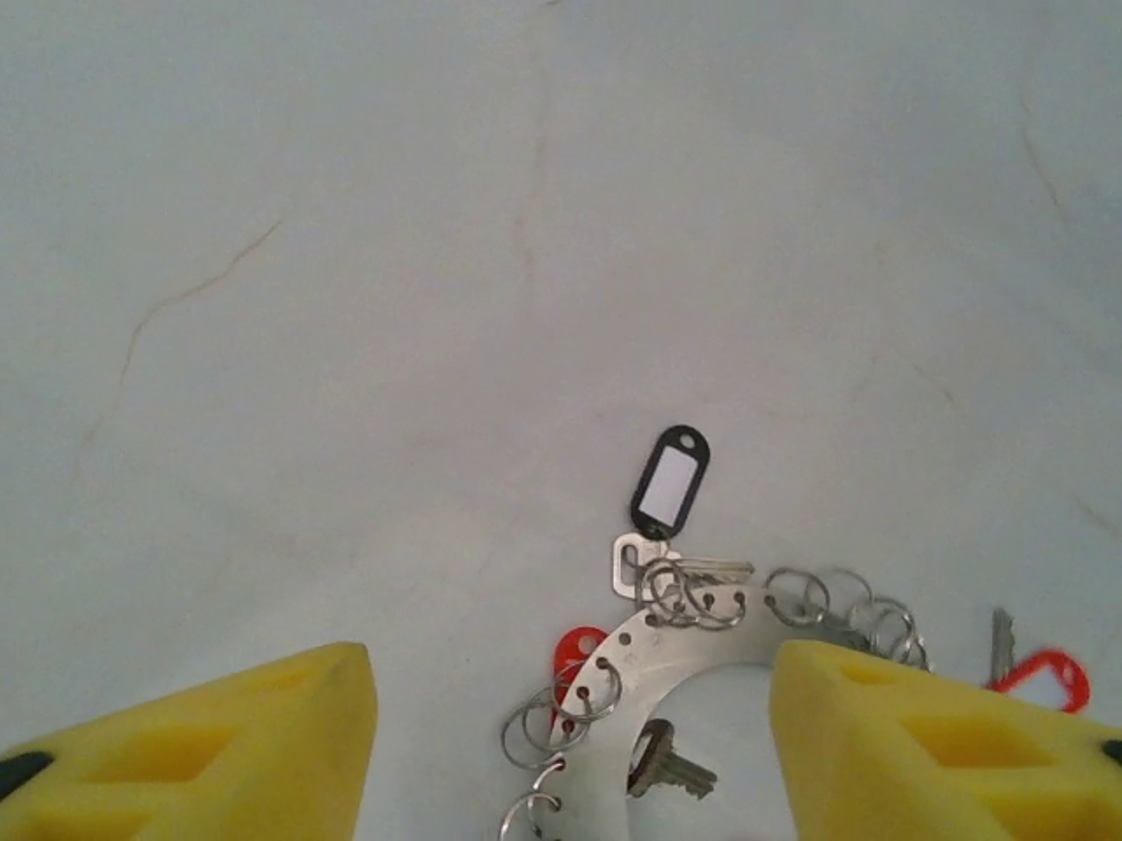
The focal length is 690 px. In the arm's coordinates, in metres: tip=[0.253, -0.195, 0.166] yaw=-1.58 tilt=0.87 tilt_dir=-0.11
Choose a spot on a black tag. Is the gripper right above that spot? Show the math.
Black tag: at (672, 482)
Where the gripper would land: (521, 706)
Error right in the image ~ 0.055 m
Error up in the image ~ 0.078 m
Image right, in the arm's axes = (cos(yaw), sin(yaw)) = (cos(-1.58), sin(-1.58)) = (-0.009, -1.000)
Image up, in the arm's axes = (-sin(yaw), cos(yaw)) = (1.000, -0.009)
Move = error right * image right + error up * image up = 0.055 * (-0.009, -1.000) + 0.078 * (1.000, -0.009) = (0.078, -0.056) m
Target = tip + move = (0.253, -0.195) + (0.078, -0.056) = (0.331, -0.251) m
Length of the move = sqrt(0.078**2 + (-0.056)**2) = 0.096 m
Lined up (within 0.02 m)? 0.096 >= 0.02, so no
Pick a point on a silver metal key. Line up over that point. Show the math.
Silver metal key: at (672, 764)
Where the gripper would land: (521, 706)
Error right in the image ~ 0.048 m
Error up in the image ~ -0.019 m
Image right, in the arm's axes = (cos(yaw), sin(yaw)) = (cos(-1.58), sin(-1.58)) = (-0.009, -1.000)
Image up, in the arm's axes = (-sin(yaw), cos(yaw)) = (1.000, -0.009)
Move = error right * image right + error up * image up = 0.048 * (-0.009, -1.000) + (-0.019) * (1.000, -0.009) = (-0.019, -0.048) m
Target = tip + move = (0.253, -0.195) + (-0.019, -0.048) = (0.234, -0.243) m
Length of the move = sqrt((-0.019)**2 + (-0.048)**2) = 0.052 m
Lined up to begin with (within 0.02 m)? 0.052 >= 0.02, so no
